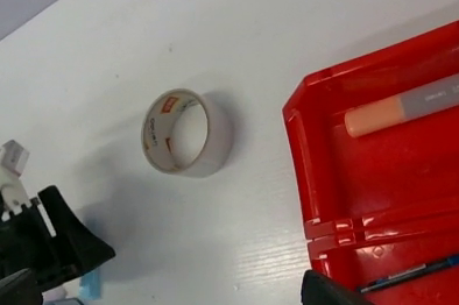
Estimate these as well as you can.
Taken left-right from the claw, the tape roll @ x=166, y=112 is located 1.9 cm to the left.
The axial distance from the jaws to the tape roll @ x=166, y=112 is 31.9 cm.
